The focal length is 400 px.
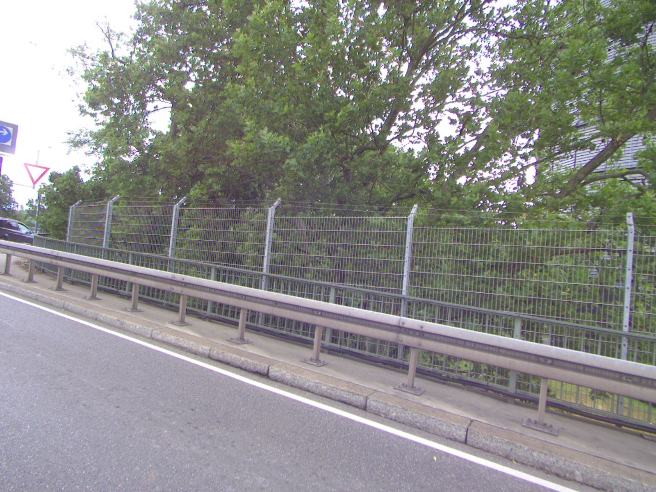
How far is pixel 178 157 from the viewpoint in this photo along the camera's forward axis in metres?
11.6

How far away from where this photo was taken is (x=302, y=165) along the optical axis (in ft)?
25.0

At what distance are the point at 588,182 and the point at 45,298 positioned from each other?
1054 centimetres

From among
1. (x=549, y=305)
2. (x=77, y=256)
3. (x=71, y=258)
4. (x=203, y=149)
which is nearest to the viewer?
(x=549, y=305)

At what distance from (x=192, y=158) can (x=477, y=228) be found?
845 cm

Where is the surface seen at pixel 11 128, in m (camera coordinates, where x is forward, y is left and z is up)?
(13.71, 10.92, 3.89)

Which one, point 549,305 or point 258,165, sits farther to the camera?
point 258,165

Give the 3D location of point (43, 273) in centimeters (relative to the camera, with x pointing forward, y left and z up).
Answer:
(1136, 819, -76)

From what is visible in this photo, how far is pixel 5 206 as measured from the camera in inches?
1718

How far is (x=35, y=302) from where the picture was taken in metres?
7.69

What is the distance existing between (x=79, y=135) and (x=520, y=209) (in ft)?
65.7

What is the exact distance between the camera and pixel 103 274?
7.70 metres

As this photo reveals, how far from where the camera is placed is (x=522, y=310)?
5562 millimetres

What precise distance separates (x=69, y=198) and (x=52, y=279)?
5.90 meters

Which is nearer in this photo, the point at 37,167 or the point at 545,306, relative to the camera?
the point at 545,306

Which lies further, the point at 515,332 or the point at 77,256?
the point at 77,256

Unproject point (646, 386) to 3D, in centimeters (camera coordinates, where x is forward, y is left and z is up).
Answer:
(367, -283, -120)

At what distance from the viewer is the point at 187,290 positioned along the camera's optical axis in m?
6.49

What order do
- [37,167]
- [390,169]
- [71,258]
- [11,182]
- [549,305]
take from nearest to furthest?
[549,305]
[390,169]
[71,258]
[37,167]
[11,182]

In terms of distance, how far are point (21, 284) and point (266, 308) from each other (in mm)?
6764

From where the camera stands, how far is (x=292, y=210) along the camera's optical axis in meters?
10.1

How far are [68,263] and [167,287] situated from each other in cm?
329

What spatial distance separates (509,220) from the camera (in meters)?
6.65
